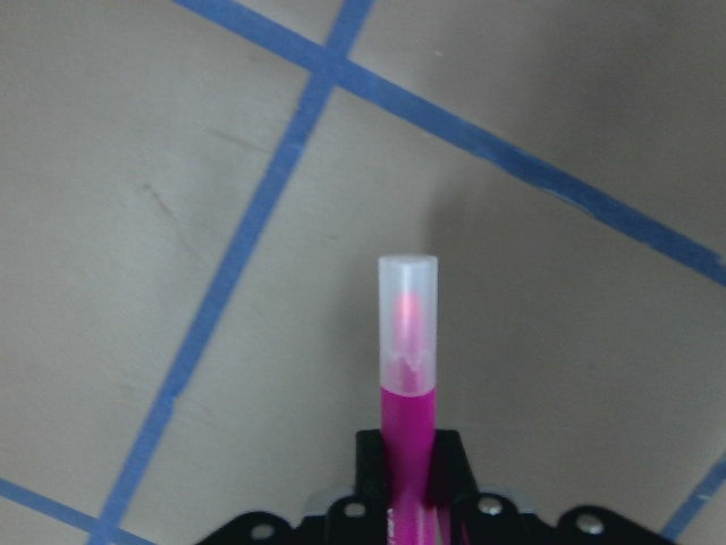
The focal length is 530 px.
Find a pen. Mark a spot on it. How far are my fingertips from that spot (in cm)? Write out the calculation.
Where the fingertips would meet: at (406, 463), depth ~ 16.0 cm
Pen: at (406, 277), depth ~ 14.4 cm
Ahead = object depth - fingertip depth = 14.4 - 16.0 = -1.6 cm
Right of the fingertips ~ -0.1 cm
Down from the fingertips ~ -5.7 cm
Distance = sqrt(ahead**2 + right**2 + down**2) = sqrt((-1.6)**2 + (-0.1)**2 + (-5.7)**2) = 5.9 cm
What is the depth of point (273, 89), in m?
0.20
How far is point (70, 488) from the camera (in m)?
0.25
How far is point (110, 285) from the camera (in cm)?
22.1
